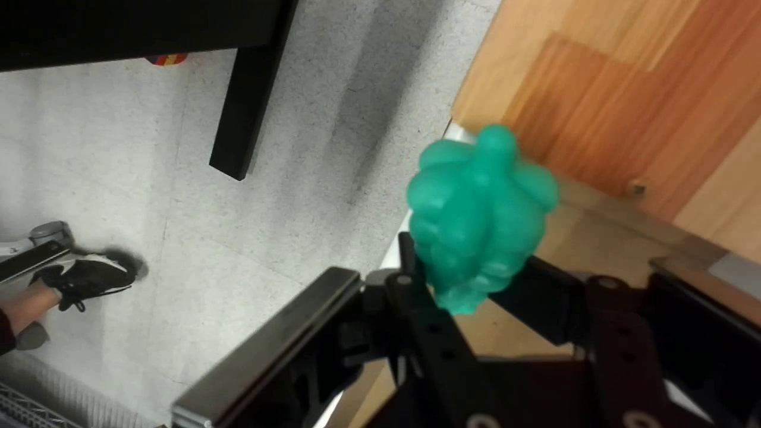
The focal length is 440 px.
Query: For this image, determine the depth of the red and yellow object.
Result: 75.6 cm
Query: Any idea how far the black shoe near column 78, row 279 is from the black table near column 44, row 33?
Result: 78.9 cm
